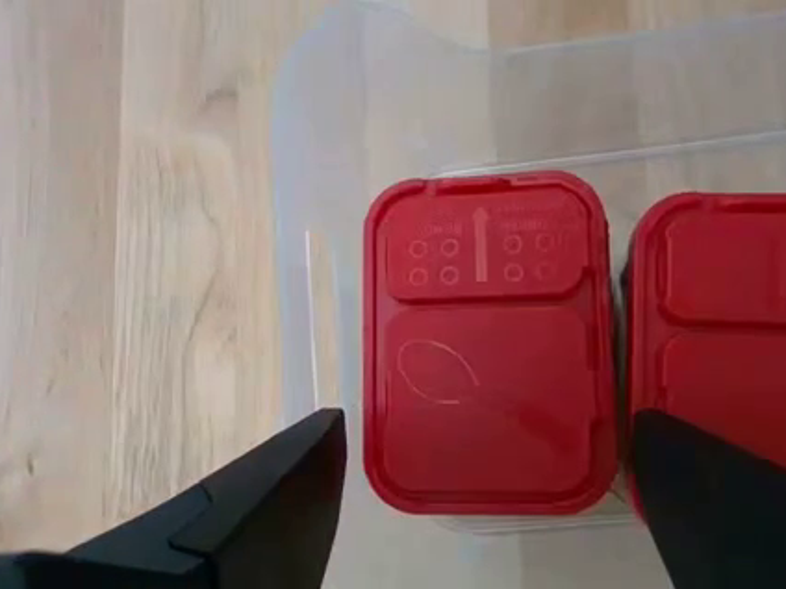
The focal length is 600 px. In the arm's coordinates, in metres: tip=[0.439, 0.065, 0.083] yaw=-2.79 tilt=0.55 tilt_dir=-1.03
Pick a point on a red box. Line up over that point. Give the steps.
Red box: pixel (488, 325)
Spot straight below the gripper: (488, 443)
Offset right in the picture ≈ 0.000 m
Offset up in the picture ≈ 0.021 m
Picture right, in the arm's axes = (cos(yaw), sin(yaw)) = (cos(-2.79), sin(-2.79)) = (-0.939, -0.344)
Picture up, in the arm's axes = (-sin(yaw), cos(yaw)) = (0.344, -0.939)
Move = offset right × picture right + offset up × picture up = 0.000 × (-0.939, -0.344) + 0.021 × (0.344, -0.939) = (0.007, -0.020) m
New position = tip + move = (0.439, 0.065) + (0.007, -0.020) = (0.446, 0.045) m
Length of the move = √(0.007² + (-0.020)²) = 0.021 m
Already lined up (within 0.02 m)? 0.021 ≥ 0.02, so no
